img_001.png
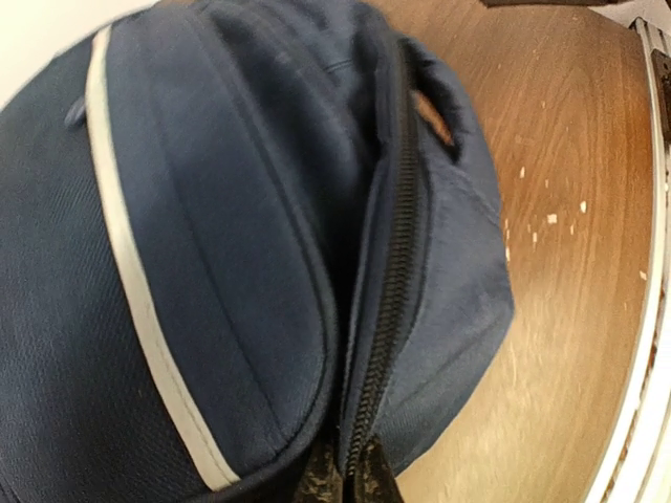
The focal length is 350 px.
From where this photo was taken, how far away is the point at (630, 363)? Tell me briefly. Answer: The depth is 17.2 centimeters.
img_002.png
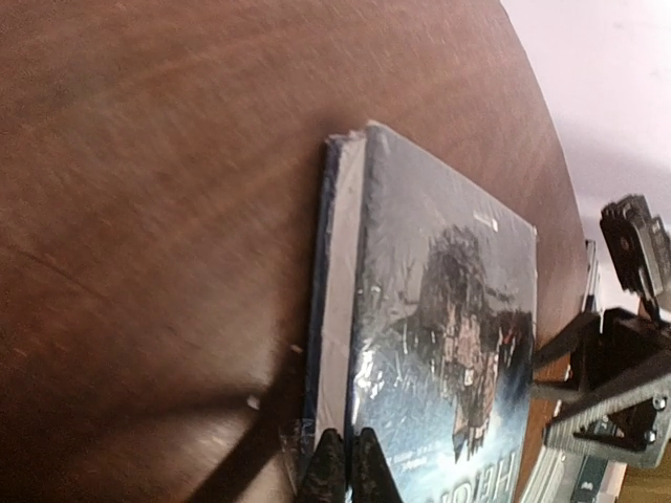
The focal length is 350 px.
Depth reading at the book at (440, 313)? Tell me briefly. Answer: It's about 12.5 centimeters away.
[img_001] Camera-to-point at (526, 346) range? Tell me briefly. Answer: About 18.5 centimeters from the camera.
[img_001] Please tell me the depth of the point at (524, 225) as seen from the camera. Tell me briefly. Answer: It's 21.5 centimeters away.
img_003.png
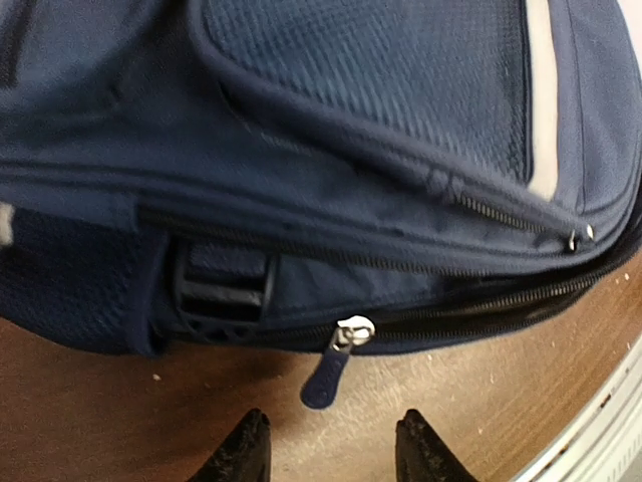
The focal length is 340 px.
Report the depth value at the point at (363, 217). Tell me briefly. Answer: Roughly 8.3 centimeters.
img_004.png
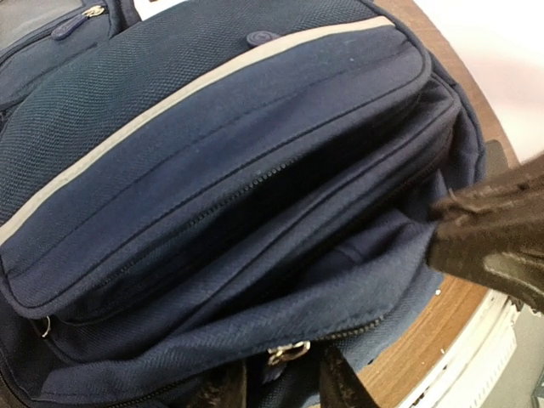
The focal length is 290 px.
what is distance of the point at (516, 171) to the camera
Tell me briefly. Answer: Looks like 5.3 centimeters.
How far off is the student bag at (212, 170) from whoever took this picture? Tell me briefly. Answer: 9.2 centimeters.
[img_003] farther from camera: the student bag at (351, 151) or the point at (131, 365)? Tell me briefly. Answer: That would be the point at (131, 365).
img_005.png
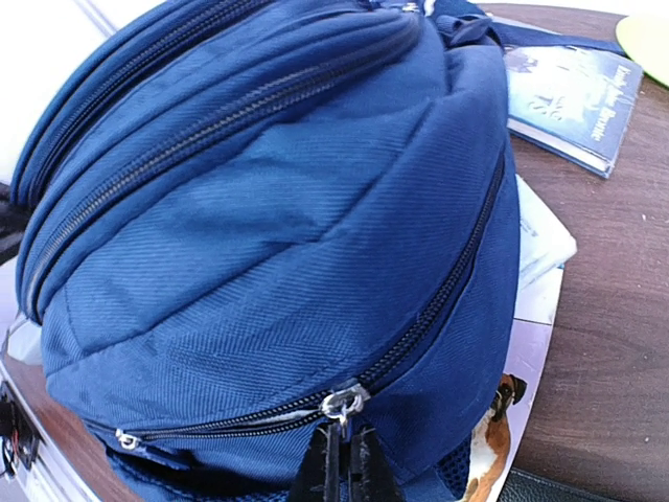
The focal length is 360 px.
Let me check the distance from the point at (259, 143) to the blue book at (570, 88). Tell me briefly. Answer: The distance is about 29.2 centimeters.
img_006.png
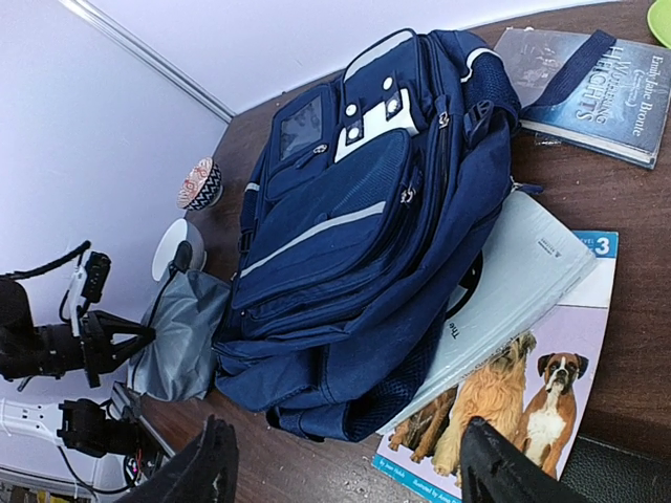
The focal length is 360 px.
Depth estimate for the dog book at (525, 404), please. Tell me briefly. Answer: Maybe 20.2 centimeters.
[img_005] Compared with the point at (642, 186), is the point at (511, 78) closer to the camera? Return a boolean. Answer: false
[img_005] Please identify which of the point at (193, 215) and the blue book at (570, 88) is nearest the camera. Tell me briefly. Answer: The nearer one is the point at (193, 215).
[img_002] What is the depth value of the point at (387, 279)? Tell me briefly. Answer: Approximately 10.9 centimeters.
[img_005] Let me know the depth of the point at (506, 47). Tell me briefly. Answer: Around 29.1 centimeters.
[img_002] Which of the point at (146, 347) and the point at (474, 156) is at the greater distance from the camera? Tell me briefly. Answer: The more distant is the point at (474, 156).
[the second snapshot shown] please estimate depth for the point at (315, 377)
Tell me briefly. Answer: That's 10.1 centimeters.
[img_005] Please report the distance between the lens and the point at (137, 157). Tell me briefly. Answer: It's 9.4 centimeters away.
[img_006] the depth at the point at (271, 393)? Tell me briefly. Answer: 24.8 centimeters.
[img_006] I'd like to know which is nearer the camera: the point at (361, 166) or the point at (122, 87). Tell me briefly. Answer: The point at (361, 166) is nearer the lens.
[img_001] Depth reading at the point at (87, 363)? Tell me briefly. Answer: 9.2 centimeters from the camera.
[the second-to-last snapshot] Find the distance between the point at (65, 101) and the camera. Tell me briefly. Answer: Looks like 9.7 centimeters.
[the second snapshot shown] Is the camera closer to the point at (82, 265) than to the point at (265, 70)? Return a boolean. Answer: true
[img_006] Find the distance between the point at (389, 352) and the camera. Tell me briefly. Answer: Maybe 21.9 centimeters.
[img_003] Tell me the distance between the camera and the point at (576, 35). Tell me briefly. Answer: Maybe 8.4 centimeters.
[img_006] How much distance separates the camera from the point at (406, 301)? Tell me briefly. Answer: Somewhere near 22.0 centimeters.
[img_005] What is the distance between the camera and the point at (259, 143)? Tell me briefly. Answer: About 10.0 centimeters.
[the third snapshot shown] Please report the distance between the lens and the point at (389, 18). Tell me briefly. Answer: I'd estimate 6.6 centimeters.
